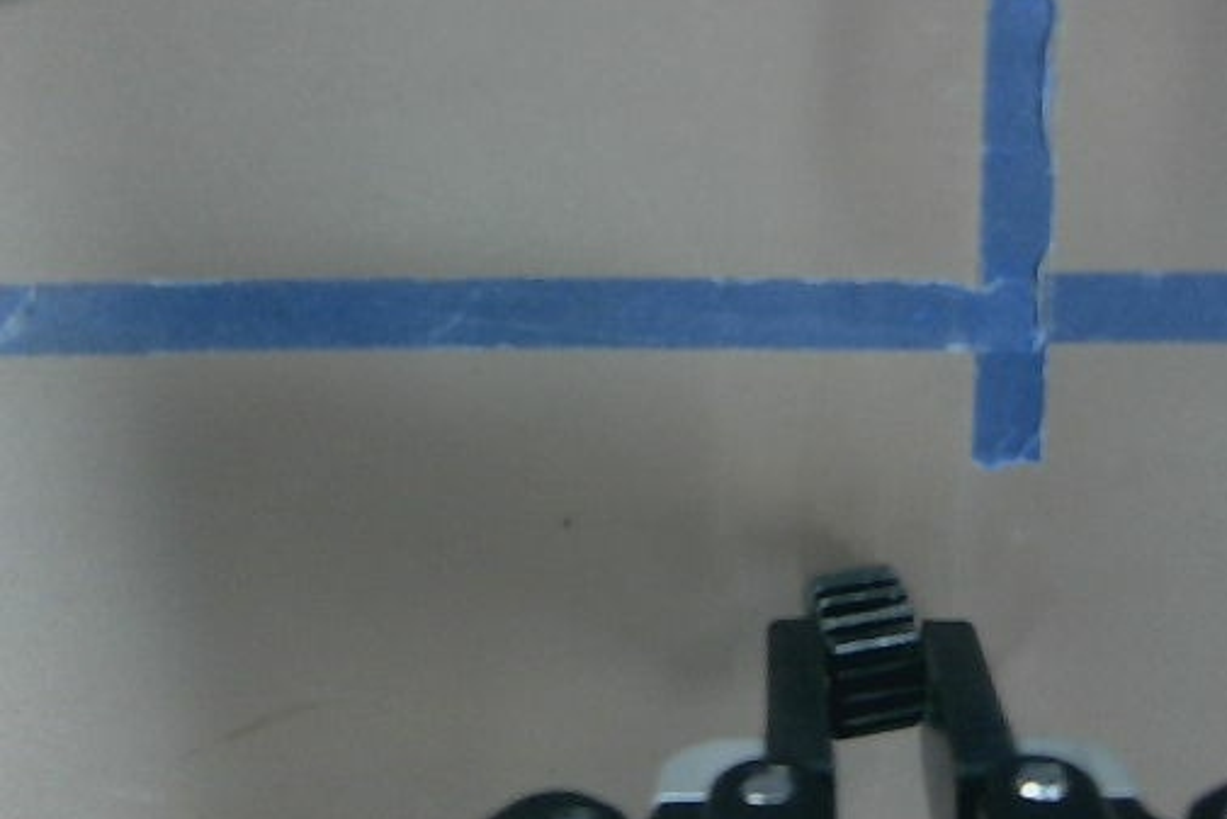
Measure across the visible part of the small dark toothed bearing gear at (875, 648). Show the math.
Real size ≈ 1.2 cm
Edge pixels: (826, 657), (920, 641)
Size in pixels = sqrt((920 - 826)^2 + (657 - 641)^2) = 95 px
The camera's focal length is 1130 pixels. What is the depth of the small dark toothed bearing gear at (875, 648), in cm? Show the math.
Distance from the camera = focal length * real size / size in pixels = 1130 * 1.2 / 95 = 14.3 cm
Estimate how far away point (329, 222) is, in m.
0.16
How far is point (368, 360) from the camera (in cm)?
15.9
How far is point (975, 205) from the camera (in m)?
0.15
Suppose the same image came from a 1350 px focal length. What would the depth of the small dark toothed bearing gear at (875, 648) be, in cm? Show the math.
Distance from the camera = focal length * real size / size in pixels = 1350 * 1.2 / 95 = 17.1 cm
